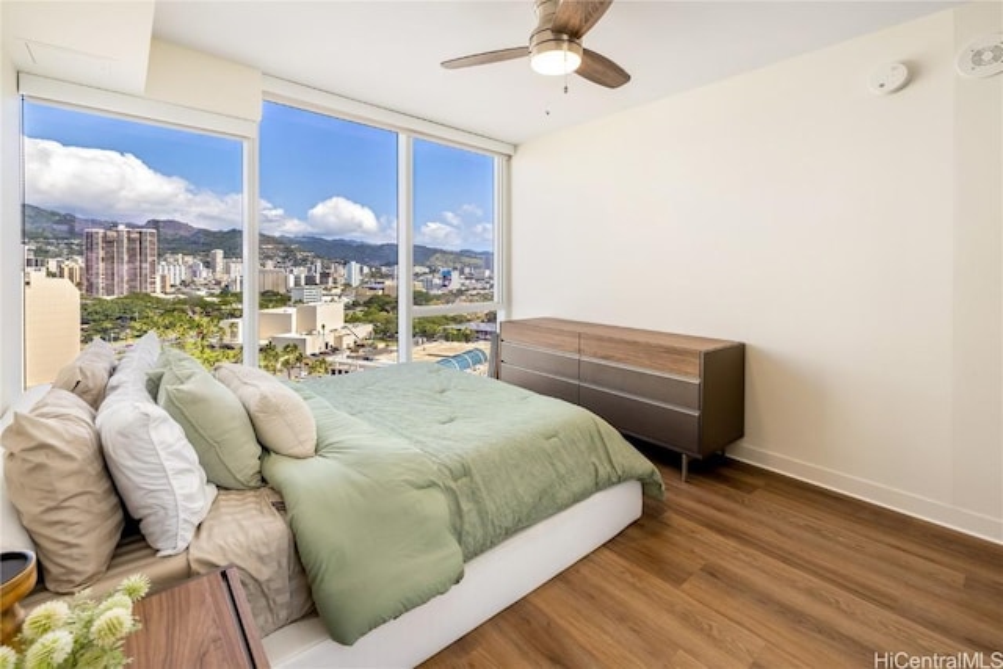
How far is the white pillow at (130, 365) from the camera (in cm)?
192.4
